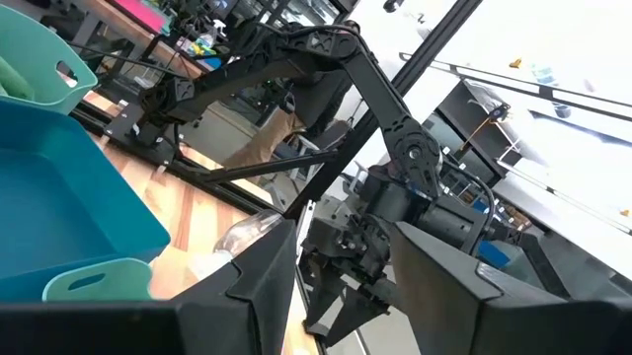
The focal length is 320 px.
Counting only the direction the gripper points, the small bottle at (249,230) is ahead of the jaw tips by 37.8 cm.
Taken left-right from the claw, the small bottle at (249,230) is located 12.6 cm to the left.
